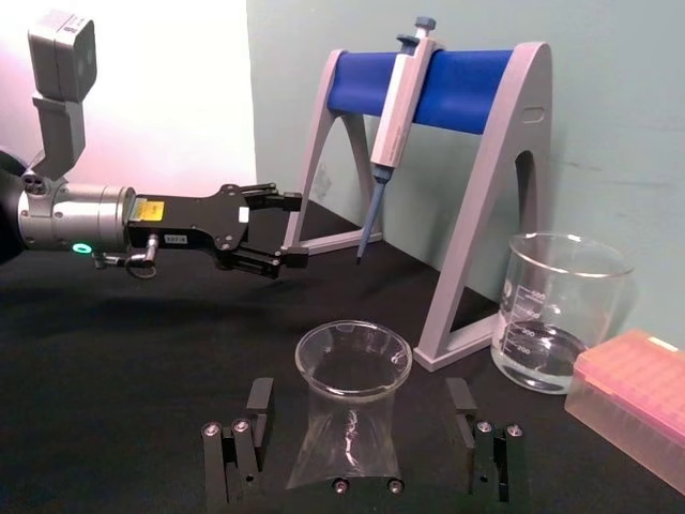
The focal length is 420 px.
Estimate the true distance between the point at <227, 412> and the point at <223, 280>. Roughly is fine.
Close to 230 millimeters.
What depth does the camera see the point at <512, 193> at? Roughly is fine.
It's roughly 453 millimeters from the lens.
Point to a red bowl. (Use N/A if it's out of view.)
N/A
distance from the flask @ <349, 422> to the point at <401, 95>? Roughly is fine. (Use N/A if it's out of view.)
It comes to 322 millimeters.
